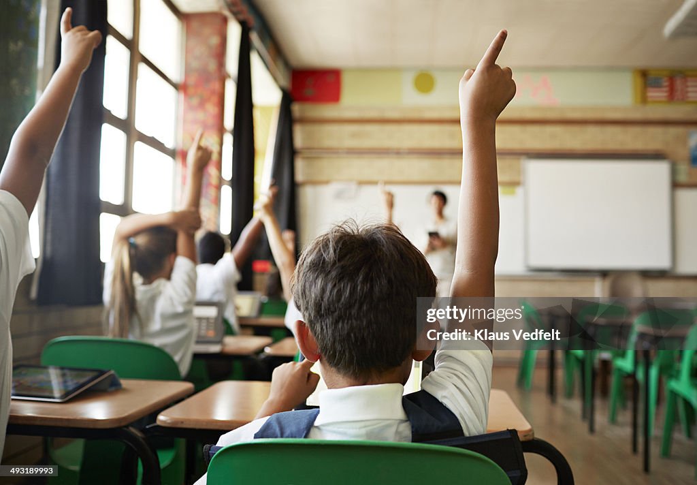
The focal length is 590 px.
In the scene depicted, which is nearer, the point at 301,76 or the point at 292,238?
the point at 292,238

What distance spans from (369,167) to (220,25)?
2402mm

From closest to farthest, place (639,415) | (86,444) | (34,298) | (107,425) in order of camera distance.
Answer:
(107,425)
(86,444)
(34,298)
(639,415)

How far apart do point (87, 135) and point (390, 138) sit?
4.23 m

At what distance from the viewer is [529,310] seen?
1760 millimetres

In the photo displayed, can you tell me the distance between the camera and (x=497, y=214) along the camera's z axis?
2.64 feet

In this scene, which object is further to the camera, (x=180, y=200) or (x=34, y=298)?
(x=180, y=200)

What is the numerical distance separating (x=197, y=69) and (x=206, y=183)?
881 millimetres

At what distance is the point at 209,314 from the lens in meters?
2.47

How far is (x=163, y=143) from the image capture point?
414cm

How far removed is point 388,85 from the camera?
6.37 meters

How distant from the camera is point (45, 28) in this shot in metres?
2.36

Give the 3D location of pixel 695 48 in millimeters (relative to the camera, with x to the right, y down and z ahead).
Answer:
(3309, -1844, 5578)

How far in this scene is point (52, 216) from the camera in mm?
2400

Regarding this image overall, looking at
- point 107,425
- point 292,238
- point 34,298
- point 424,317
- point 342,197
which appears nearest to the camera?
point 424,317

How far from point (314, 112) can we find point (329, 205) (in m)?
1.04

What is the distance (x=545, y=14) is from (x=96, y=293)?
315 centimetres

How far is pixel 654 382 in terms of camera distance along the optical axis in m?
3.25

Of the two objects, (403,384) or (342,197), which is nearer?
(403,384)

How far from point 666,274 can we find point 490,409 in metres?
5.75

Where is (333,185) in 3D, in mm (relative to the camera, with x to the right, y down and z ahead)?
(-169, -625, 6445)

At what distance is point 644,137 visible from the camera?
6262 mm

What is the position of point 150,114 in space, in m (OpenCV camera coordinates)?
(-1.35, -0.87, 3.98)
